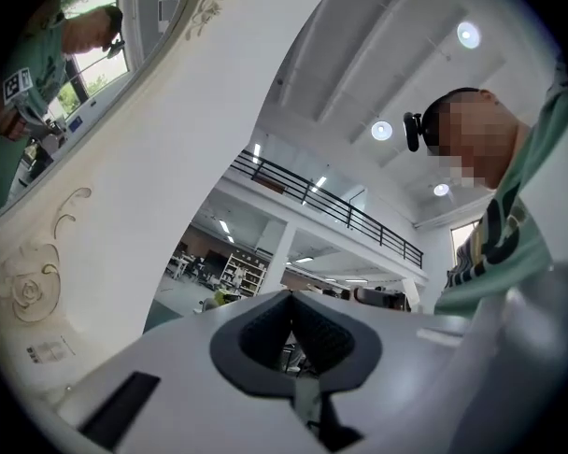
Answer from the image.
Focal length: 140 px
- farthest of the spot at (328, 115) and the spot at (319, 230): the spot at (328, 115)
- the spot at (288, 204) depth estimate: 9.8 ft
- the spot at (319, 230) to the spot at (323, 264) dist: 8.2 ft
